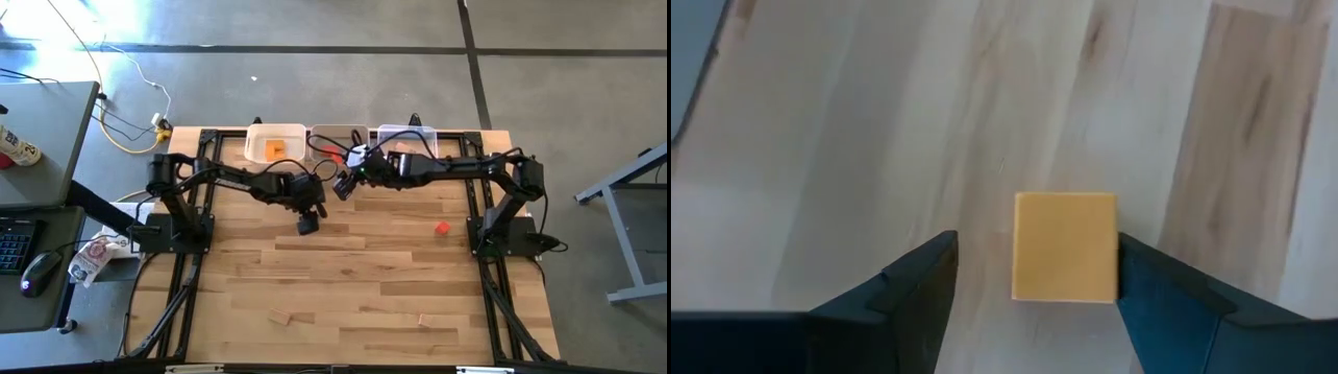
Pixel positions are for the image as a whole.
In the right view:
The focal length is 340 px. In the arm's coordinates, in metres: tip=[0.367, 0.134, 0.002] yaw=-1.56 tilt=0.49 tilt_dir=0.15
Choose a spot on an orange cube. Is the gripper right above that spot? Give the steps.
Orange cube: pixel (1064, 248)
Where the gripper would land: (1038, 249)
Error right in the image ≈ 0.007 m
Error up in the image ≈ 0.001 m
Image right, in the arm's axes = (cos(yaw), sin(yaw)) = (cos(-1.56), sin(-1.56)) = (0.011, -1.000)
Image up, in the arm's axes = (-sin(yaw), cos(yaw)) = (1.000, 0.011)
Move = error right × image right + error up × image up = 0.007 × (0.011, -1.000) + 0.001 × (1.000, 0.011) = (0.001, -0.007) m
Goal = tip + move = (0.367, 0.134) + (0.001, -0.007) = (0.368, 0.127) m
Length of the move = √(0.001² + (-0.007)²) = 0.007 m
Lined up (within 0.02 m)? 0.007 < 0.02, so yes
